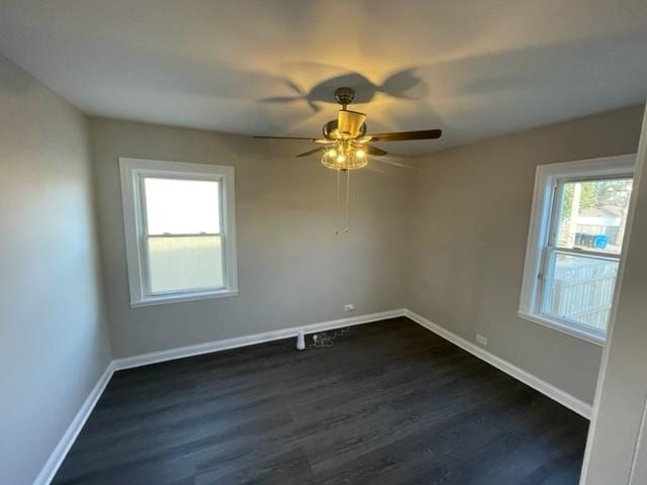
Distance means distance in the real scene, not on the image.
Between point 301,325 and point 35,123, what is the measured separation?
3.05 metres

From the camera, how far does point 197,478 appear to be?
174 cm

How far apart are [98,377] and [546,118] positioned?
451 centimetres

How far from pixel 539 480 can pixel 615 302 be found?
76.9 inches

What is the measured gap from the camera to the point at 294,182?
3332 mm

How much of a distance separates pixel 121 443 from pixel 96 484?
296 mm

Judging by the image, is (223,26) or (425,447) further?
(425,447)

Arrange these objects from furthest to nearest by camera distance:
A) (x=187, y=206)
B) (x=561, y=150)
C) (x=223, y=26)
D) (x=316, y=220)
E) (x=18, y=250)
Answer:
(x=316, y=220), (x=187, y=206), (x=561, y=150), (x=18, y=250), (x=223, y=26)

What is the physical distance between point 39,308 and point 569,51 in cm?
328

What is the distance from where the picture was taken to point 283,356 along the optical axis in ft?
10.2

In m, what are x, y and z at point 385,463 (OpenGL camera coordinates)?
(0.42, -1.49, -1.86)

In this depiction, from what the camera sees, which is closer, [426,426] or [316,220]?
[426,426]

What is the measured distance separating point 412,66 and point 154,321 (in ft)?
10.6

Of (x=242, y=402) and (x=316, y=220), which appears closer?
(x=242, y=402)

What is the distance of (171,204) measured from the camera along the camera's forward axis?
2.90 metres

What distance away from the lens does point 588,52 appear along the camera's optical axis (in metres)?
1.37

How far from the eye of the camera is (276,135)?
9.86ft

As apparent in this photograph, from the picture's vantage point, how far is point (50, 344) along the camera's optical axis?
70.1 inches

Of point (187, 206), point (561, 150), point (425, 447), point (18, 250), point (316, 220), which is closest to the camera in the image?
point (18, 250)

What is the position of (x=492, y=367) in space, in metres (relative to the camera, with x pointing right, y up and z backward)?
(1.83, -1.35, -2.97)

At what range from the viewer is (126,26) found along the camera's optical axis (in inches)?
48.9

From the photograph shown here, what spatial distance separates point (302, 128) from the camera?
2.74 metres

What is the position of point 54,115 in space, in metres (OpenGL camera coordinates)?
(-1.85, 0.87, -1.90)
